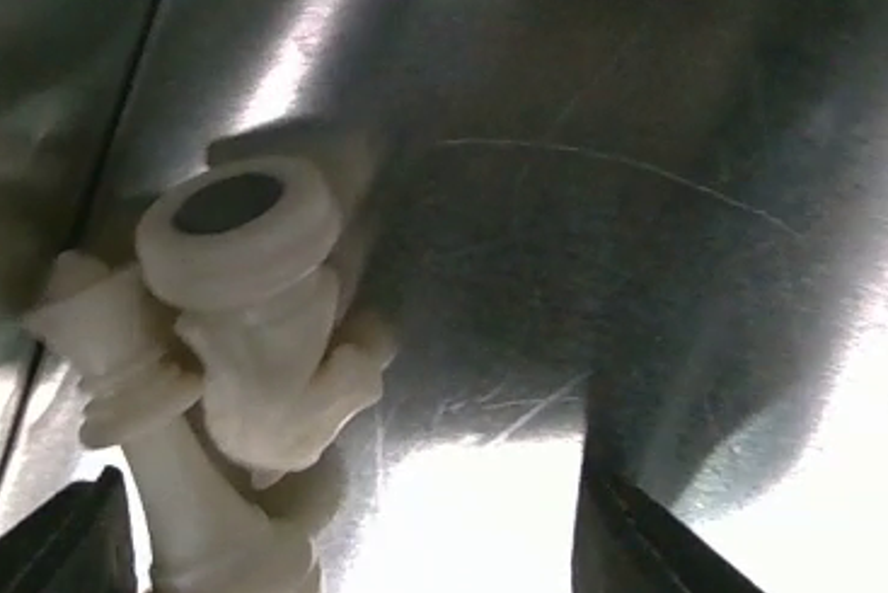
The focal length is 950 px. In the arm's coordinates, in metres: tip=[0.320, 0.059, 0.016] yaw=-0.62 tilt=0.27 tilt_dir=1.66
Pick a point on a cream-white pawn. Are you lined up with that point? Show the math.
Cream-white pawn: at (235, 574)
Where the gripper would land: (367, 502)
Error right in the image ≈ -0.011 m
Error up in the image ≈ 0.001 m
Image right, in the arm's axes = (cos(yaw), sin(yaw)) = (cos(-0.62), sin(-0.62)) = (0.814, -0.581)
Image up, in the arm's axes = (-sin(yaw), cos(yaw)) = (0.581, 0.814)
Move = error right × image right + error up × image up = -0.011 × (0.814, -0.581) + 0.001 × (0.581, 0.814) = (-0.008, 0.007) m
New position = tip + move = (0.320, 0.059) + (-0.008, 0.007) = (0.312, 0.066) m
Distance to move = √((-0.008)² + 0.007²) = 0.011 m
Lined up (within 0.02 m)? 0.011 < 0.02, so yes
